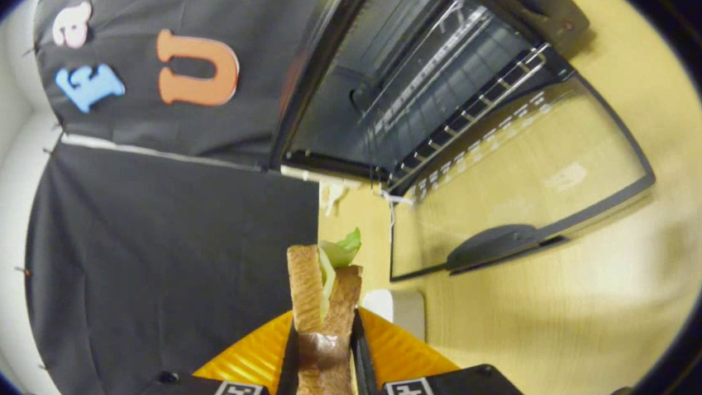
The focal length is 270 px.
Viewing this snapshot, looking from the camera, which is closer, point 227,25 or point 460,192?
point 460,192

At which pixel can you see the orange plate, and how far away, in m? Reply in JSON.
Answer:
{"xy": [254, 358], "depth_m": 0.082}

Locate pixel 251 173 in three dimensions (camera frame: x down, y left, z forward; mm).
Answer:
(-116, 407, 1064)

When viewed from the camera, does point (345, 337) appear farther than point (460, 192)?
No

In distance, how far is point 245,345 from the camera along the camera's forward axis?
0.091 meters

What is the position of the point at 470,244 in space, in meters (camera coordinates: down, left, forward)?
(0.057, -0.132, 0.274)

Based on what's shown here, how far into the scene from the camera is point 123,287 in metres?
0.678

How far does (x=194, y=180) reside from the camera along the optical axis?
969 millimetres

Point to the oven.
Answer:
[419, 77]

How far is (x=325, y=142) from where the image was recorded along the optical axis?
0.316 m

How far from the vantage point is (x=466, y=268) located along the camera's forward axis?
0.269m

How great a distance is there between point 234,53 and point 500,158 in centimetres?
75.5

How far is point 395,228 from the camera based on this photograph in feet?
1.399

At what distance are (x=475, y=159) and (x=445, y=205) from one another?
3.02 inches

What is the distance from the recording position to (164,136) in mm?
936

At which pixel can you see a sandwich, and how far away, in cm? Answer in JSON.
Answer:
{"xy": [324, 300], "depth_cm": 11.6}

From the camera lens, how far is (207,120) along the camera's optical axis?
2.838 ft

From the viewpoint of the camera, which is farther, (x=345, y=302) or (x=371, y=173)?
(x=371, y=173)

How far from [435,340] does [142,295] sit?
98.3cm

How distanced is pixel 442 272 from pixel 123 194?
117.7 centimetres
